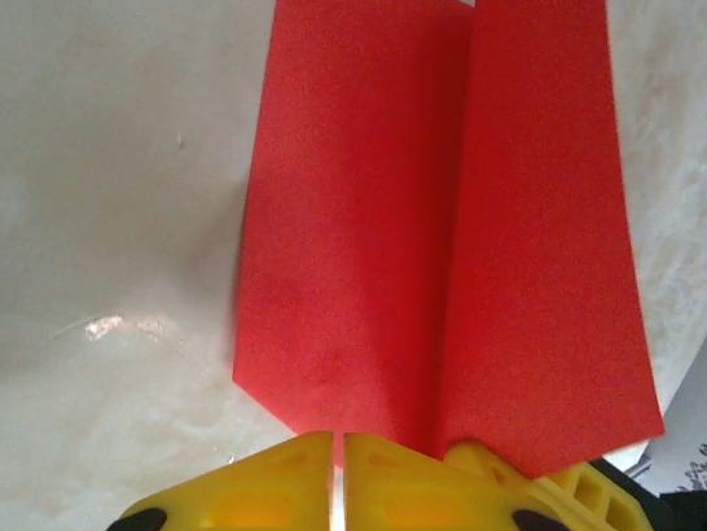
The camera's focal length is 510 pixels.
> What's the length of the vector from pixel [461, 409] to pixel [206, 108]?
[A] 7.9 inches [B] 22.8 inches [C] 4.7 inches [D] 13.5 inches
C
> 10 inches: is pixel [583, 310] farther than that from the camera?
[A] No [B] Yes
A
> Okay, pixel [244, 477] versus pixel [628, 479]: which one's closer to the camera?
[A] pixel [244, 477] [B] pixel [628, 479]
A
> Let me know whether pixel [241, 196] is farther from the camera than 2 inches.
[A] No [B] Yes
B
